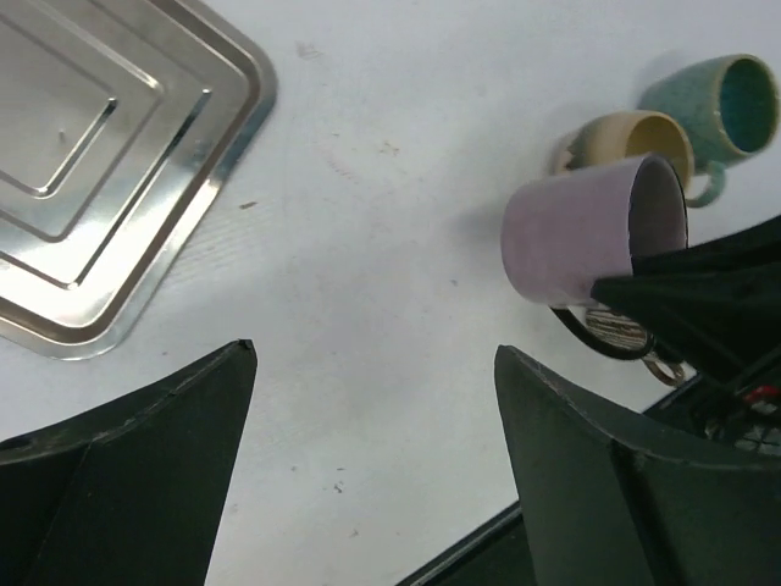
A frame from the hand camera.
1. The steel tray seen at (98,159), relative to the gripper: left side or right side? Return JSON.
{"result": "left"}
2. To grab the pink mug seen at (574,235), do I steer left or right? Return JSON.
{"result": "right"}
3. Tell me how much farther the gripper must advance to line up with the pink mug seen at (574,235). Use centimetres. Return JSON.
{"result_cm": 11.9}
